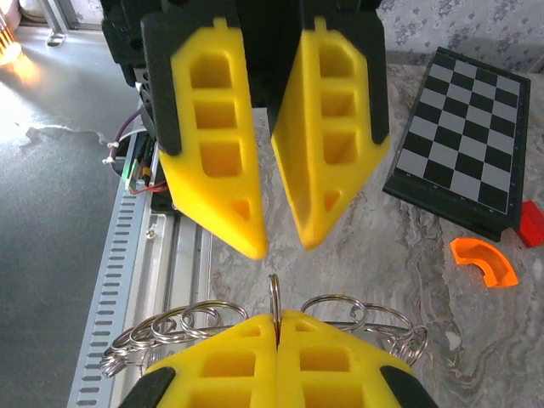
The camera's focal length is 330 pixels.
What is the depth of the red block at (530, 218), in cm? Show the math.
Real size ≈ 6.6 cm
Edge pixels: (530, 201), (530, 246)
Size in the image = 246 - 201 = 45 px
Depth = focal length × real size / size in the image = 330 × 6.6 / 45 = 48.4 cm
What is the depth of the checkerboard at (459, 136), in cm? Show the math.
Real size ≈ 17.9 cm
Edge pixels: (412, 119), (523, 160)
Size in the image = √((523 - 412)² + (160 - 119)²) = 118 px
Depth = focal length × real size / size in the image = 330 × 17.9 / 118 = 50.1 cm
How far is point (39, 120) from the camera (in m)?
0.500
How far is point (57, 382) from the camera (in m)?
0.333
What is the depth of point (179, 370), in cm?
6.3
